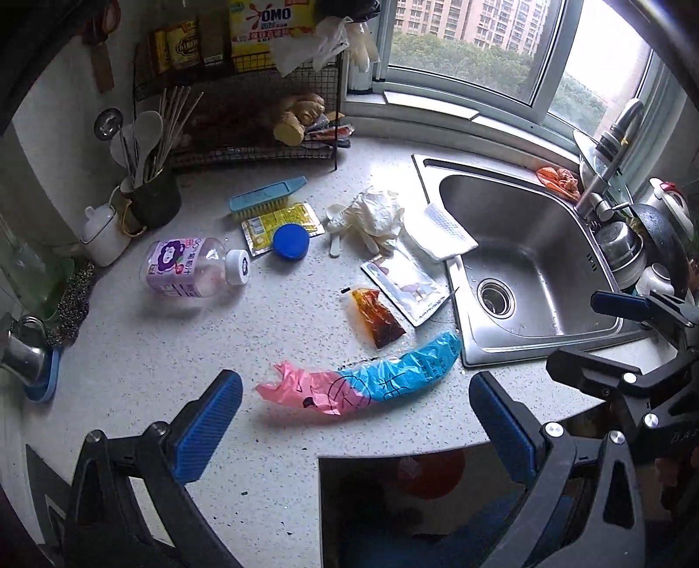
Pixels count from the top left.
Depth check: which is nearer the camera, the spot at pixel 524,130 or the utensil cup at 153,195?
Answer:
the utensil cup at 153,195
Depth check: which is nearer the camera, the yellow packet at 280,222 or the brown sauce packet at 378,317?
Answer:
the brown sauce packet
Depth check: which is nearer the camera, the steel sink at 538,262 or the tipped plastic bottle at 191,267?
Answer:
the tipped plastic bottle
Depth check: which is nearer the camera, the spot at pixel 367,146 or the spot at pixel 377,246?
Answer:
the spot at pixel 377,246
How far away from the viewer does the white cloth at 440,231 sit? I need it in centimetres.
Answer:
33.6 cm
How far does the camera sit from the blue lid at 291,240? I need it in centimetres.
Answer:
30.2 cm
